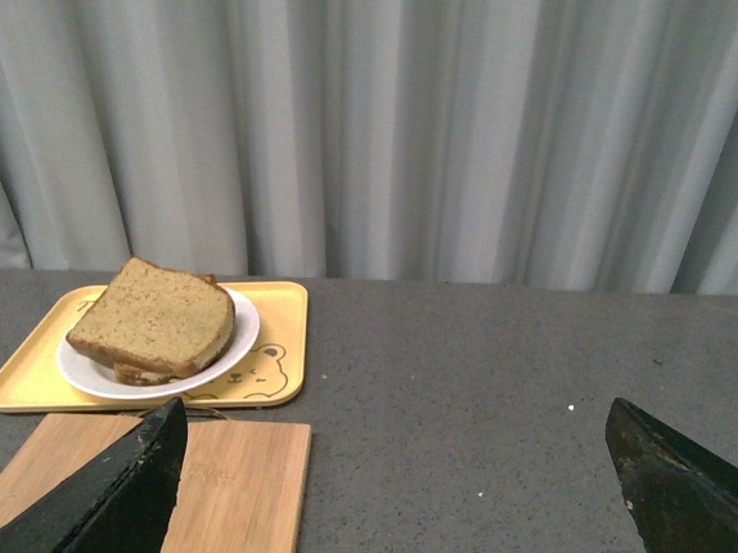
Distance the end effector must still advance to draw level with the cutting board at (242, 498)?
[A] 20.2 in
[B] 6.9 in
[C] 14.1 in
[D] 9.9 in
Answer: B
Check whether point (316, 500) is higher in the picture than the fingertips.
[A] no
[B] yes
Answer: A
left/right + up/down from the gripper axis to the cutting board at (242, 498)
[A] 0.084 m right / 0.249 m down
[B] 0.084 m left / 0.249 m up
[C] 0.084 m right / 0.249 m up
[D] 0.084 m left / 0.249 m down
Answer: D
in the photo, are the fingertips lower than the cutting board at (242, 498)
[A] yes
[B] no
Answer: B
